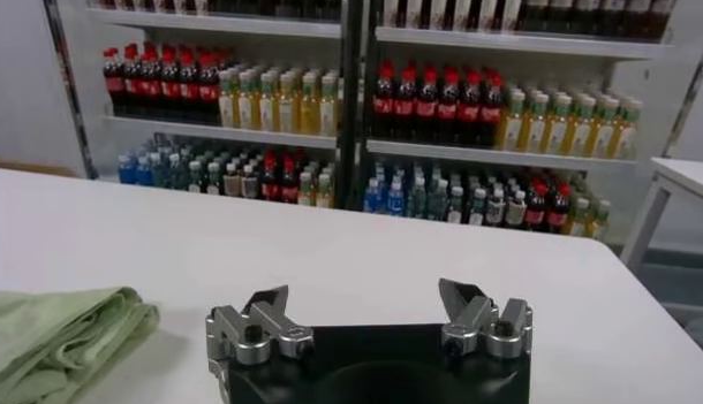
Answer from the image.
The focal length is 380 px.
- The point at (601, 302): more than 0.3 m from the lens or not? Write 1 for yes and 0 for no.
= 1
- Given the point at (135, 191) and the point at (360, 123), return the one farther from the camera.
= point at (360, 123)
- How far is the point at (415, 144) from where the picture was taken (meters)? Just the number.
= 1.29
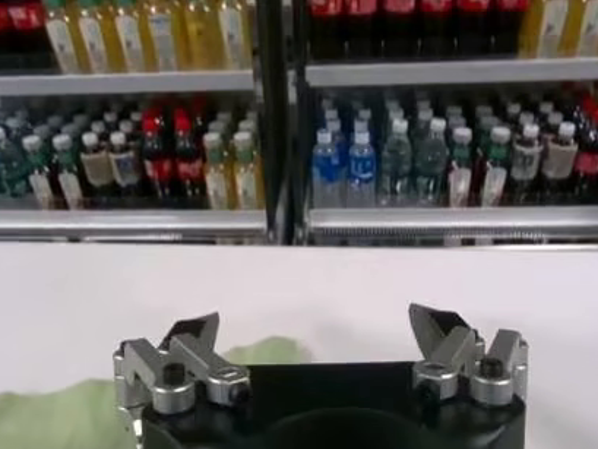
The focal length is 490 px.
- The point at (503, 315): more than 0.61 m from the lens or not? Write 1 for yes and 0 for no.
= 0
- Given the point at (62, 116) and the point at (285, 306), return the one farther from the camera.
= point at (62, 116)
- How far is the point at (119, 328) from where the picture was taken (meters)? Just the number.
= 0.30
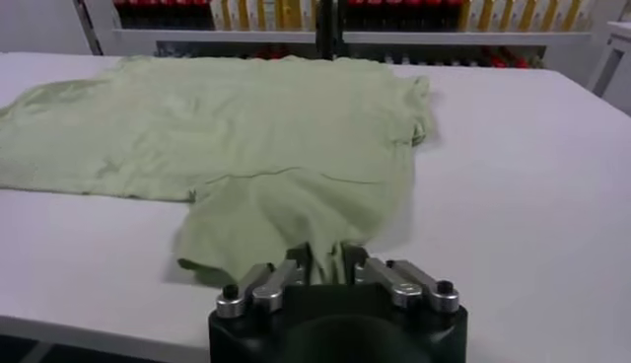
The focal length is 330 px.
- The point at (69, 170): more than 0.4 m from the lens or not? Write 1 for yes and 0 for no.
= 0
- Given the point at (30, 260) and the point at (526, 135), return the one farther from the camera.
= point at (526, 135)
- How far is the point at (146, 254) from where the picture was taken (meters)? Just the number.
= 0.23
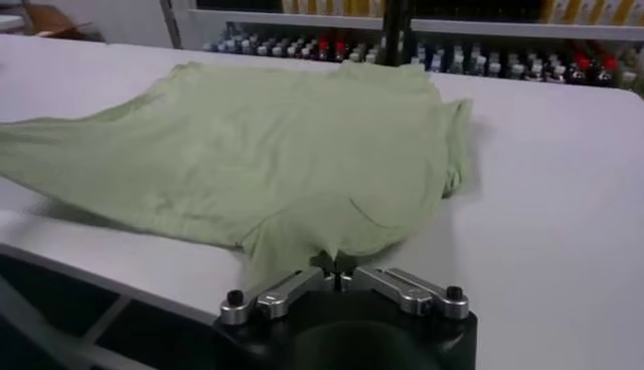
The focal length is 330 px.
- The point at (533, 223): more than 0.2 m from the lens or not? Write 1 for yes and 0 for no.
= 1
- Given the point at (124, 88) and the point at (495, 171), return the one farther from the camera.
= point at (124, 88)
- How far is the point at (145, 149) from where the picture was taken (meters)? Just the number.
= 0.46
